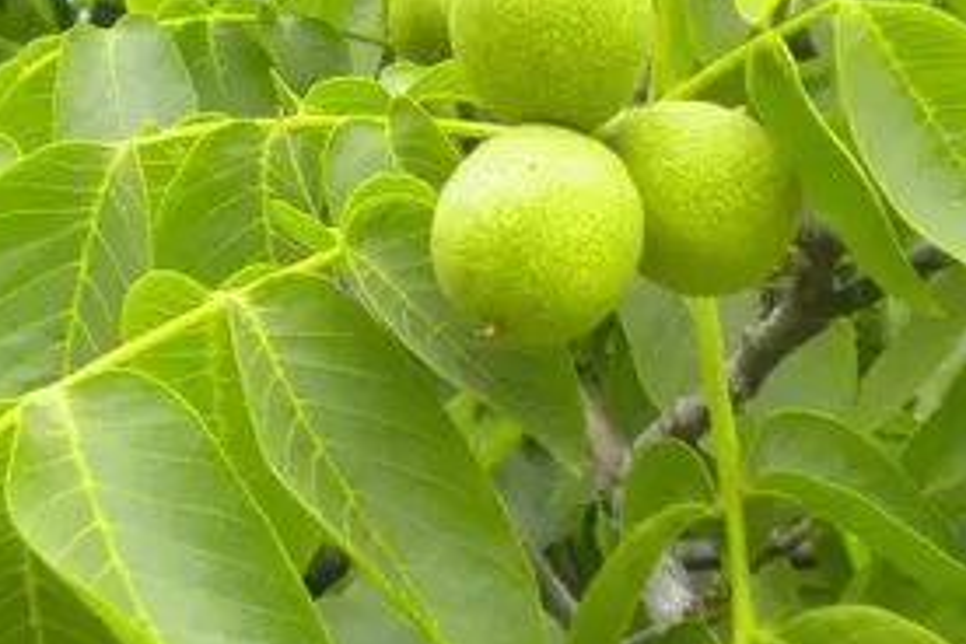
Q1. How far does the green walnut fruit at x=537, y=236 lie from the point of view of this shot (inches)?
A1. Around 27.4 in

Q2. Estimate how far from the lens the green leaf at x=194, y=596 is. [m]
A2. Around 0.653 m

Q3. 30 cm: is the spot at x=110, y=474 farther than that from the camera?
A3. Yes

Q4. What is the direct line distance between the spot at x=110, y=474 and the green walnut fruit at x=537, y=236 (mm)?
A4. Around 98 mm

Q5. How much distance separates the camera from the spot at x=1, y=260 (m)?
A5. Around 0.760 m

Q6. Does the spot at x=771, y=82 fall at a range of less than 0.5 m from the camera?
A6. No

